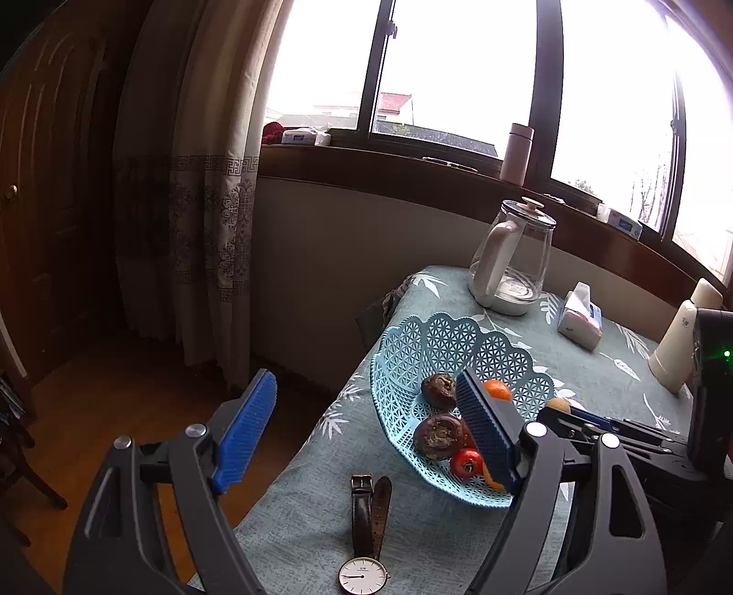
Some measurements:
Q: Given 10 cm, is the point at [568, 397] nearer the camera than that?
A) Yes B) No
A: B
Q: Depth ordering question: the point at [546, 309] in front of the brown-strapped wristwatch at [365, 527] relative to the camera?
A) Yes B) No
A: B
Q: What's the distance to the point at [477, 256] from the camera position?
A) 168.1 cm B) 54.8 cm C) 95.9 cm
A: B
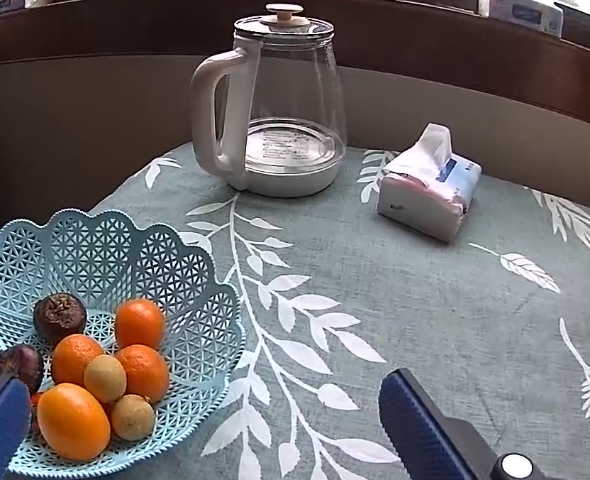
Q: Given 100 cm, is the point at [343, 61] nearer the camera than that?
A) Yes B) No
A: A
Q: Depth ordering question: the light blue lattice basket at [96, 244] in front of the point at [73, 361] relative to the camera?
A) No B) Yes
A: A
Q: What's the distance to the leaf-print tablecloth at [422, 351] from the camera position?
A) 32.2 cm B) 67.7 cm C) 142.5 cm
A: A
